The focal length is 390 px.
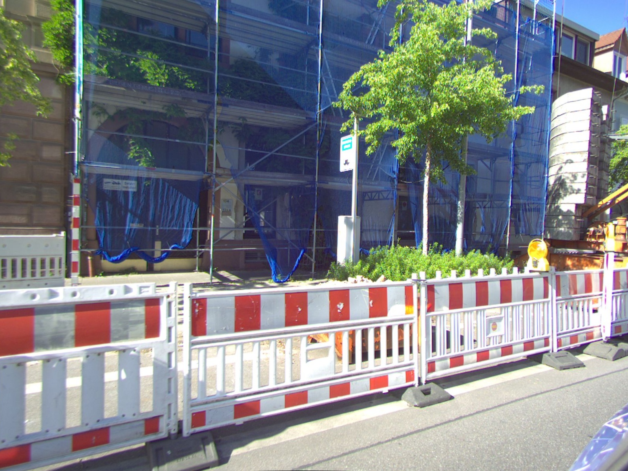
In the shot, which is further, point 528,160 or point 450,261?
point 528,160

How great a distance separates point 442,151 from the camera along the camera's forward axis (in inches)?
370

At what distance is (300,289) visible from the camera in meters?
8.16

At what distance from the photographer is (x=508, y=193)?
13.4 m

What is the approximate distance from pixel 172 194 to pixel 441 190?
25.5 ft

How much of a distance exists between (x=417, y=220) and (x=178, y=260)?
6.71 meters

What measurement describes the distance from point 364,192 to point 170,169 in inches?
244

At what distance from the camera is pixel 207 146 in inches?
333

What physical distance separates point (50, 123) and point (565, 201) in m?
12.9

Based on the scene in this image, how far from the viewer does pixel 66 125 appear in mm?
8397

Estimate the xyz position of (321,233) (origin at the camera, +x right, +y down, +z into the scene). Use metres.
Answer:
(0.20, -0.06, 11.07)

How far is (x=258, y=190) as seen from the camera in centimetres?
884

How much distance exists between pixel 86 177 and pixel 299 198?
5293 mm

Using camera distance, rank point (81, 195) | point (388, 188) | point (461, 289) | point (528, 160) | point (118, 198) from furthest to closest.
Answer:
point (528, 160) → point (388, 188) → point (81, 195) → point (461, 289) → point (118, 198)

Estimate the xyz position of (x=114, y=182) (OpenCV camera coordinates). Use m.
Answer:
(-4.73, -1.21, 9.09)

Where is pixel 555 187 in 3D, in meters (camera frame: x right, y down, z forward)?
(6.97, -1.34, 11.44)

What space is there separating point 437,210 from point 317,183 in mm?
6228

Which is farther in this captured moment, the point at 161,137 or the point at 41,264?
the point at 161,137

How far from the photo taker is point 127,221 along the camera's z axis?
297 inches

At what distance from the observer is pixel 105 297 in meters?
6.82

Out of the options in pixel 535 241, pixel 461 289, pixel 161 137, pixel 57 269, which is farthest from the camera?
pixel 535 241

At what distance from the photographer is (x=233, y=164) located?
405 inches

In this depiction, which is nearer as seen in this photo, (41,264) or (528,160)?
(41,264)
